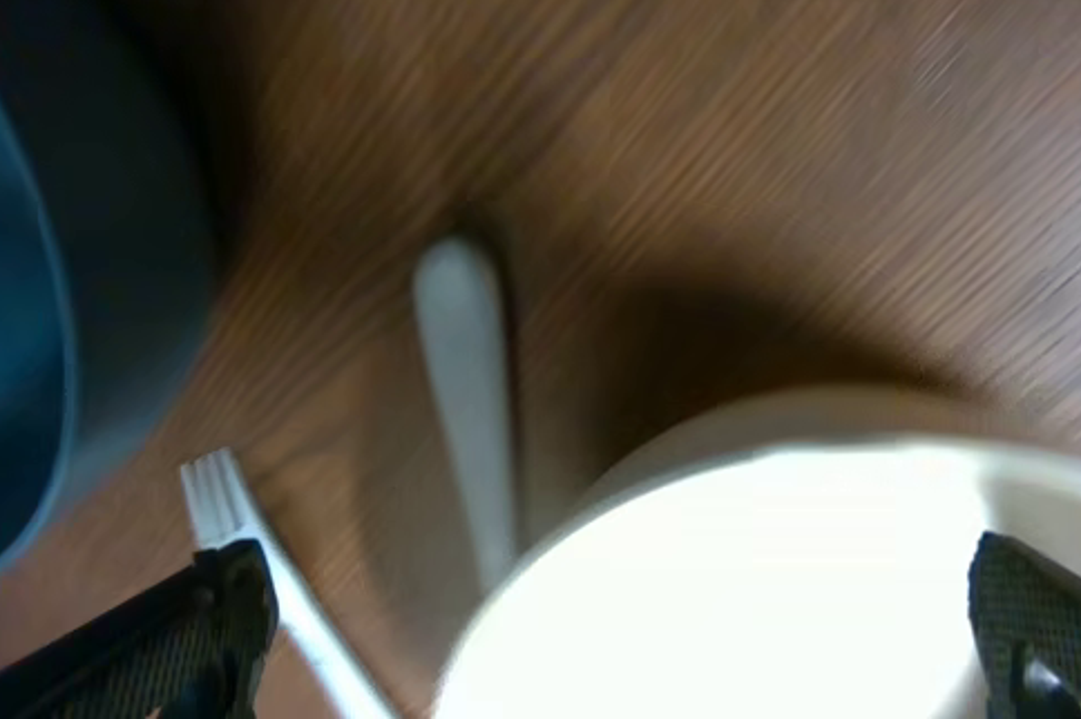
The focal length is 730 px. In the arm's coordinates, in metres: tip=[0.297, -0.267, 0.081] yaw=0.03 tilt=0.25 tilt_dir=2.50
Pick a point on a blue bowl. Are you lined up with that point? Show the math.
Blue bowl: pixel (52, 217)
Spot straight below the gripper: (677, 358)
Gap right in the picture ≈ -0.104 m
Gap up in the picture ≈ 0.042 m
Picture right, in the arm's axes = (cos(yaw), sin(yaw)) = (cos(0.03), sin(0.03)) = (1.000, 0.030)
Picture up, in the arm's axes = (-sin(yaw), cos(yaw)) = (-0.030, 1.000)
Move = gap right · picture right + gap up · picture up = -0.104 · (1.000, 0.030) + 0.042 · (-0.030, 1.000) = (-0.105, 0.039) m
Goal = tip + move = (0.297, -0.267) + (-0.105, 0.039) = (0.192, -0.228) m
Distance to move = √((-0.105)² + 0.039²) = 0.112 m
Lined up (within 0.02 m)? 0.112 ≥ 0.02, so no
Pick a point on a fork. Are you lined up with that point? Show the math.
Fork: pixel (224, 514)
Spot straight below the gripper: (677, 358)
Gap right in the picture ≈ -0.135 m
Gap up in the picture ≈ -0.058 m
Picture right, in the arm's axes = (cos(yaw), sin(yaw)) = (cos(0.03), sin(0.03)) = (1.000, 0.030)
Picture up, in the arm's axes = (-sin(yaw), cos(yaw)) = (-0.030, 1.000)
Move = gap right · picture right + gap up · picture up = -0.135 · (1.000, 0.030) + (-0.058) · (-0.030, 1.000) = (-0.133, -0.062) m
Goal = tip + move = (0.297, -0.267) + (-0.133, -0.062) = (0.164, -0.329) m
Distance to move = √((-0.133)² + (-0.062)²) = 0.147 m
Lined up (within 0.02 m)? 0.147 ≥ 0.02, so no
